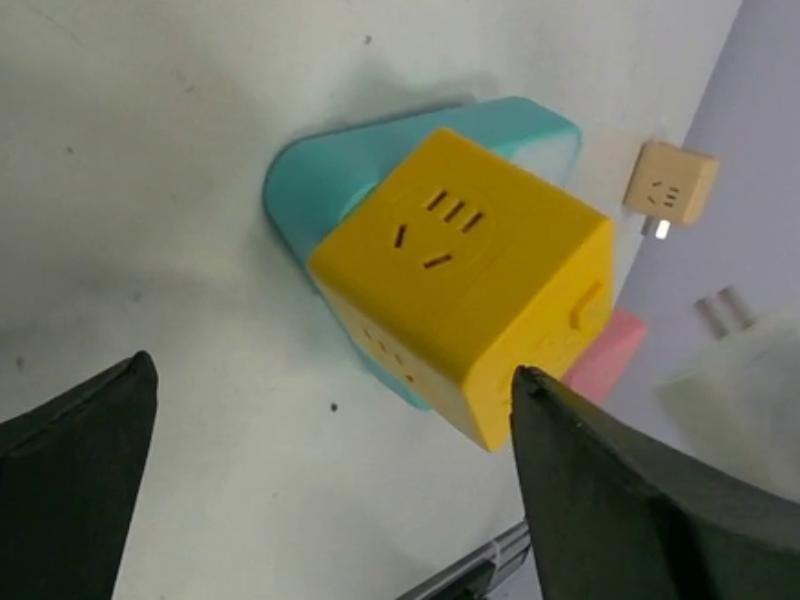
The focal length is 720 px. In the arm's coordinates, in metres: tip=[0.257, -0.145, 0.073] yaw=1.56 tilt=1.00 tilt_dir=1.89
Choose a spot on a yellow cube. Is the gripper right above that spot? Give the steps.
Yellow cube: at (465, 274)
Going straight down, the gripper lands at: (120, 276)
Offset right in the image ≈ 0.049 m
Offset up in the image ≈ 0.002 m
Image right, in the arm's axes = (cos(yaw), sin(yaw)) = (cos(1.56), sin(1.56)) = (0.011, 1.000)
Image up, in the arm's axes = (-sin(yaw), cos(yaw)) = (-1.000, 0.011)
Move = offset right * image right + offset up * image up = 0.049 * (0.011, 1.000) + 0.002 * (-1.000, 0.011) = (-0.001, 0.049) m
Target = tip + move = (0.257, -0.145) + (-0.001, 0.049) = (0.256, -0.096) m
Length of the move = sqrt((-0.001)^2 + 0.049^2) = 0.049 m
Lined up (within 0.02 m)? 0.049 >= 0.02, so no
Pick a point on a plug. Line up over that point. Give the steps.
Plug: at (760, 407)
Going straight down, the gripper lands at: (120, 276)
Offset right in the image ≈ 0.131 m
Offset up in the image ≈ -0.068 m
Image right, in the arm's axes = (cos(yaw), sin(yaw)) = (cos(1.56), sin(1.56)) = (0.011, 1.000)
Image up, in the arm's axes = (-sin(yaw), cos(yaw)) = (-1.000, 0.011)
Move = offset right * image right + offset up * image up = 0.131 * (0.011, 1.000) + (-0.068) * (-1.000, 0.011) = (0.069, 0.130) m
Target = tip + move = (0.257, -0.145) + (0.069, 0.130) = (0.326, -0.015) m
Length of the move = sqrt(0.069^2 + 0.130^2) = 0.147 m
Already lined up (within 0.02 m)? 0.147 >= 0.02, so no
